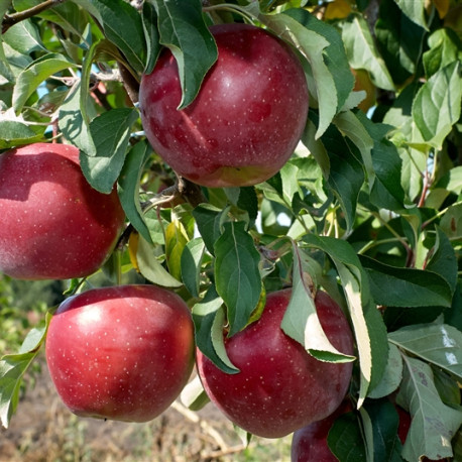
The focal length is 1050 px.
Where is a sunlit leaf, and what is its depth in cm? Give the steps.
Location: (307, 317)
Endpoints: (293, 245), (322, 360)
Span in pixels = √((322 - 293)² + (360 - 245)²) = 119 px
Actual span ≈ 5.9 cm
Distance from the camera = focal length · actual span / span in pixels = 1050 · 5.9 / 119 = 52.1 cm
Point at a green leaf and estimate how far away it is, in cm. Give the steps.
Location: (357, 311)
Endpoints: (333, 238), (379, 379)
Span in pixels = √((379 - 333)² + (379 - 238)²) = 148 px
Actual span ≈ 7.5 cm
Distance from the camera = focal length · actual span / span in pixels = 1050 · 7.5 / 148 = 53.2 cm
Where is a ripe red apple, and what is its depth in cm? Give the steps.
Location: (228, 110)
Endpoints: (157, 152), (301, 66)
Span in pixels = √((301 - 157)² + (152 - 66)²) = 168 px
Actual span ≈ 7.9 cm
Distance from the camera = focal length · actual span / span in pixels = 1050 · 7.9 / 168 = 49.4 cm
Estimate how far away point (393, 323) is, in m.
0.660
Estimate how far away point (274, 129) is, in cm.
49.5
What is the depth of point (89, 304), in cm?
57.9
